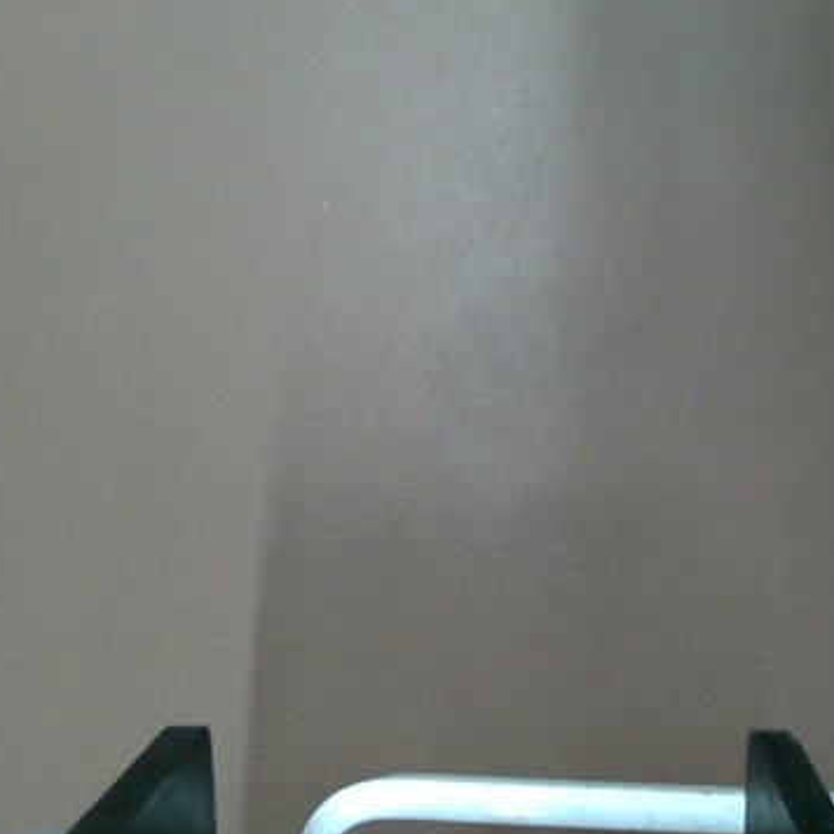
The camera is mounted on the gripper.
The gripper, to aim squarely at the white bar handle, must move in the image down.
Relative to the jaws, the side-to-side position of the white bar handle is 24 mm to the right.
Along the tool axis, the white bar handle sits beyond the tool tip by 16 mm.
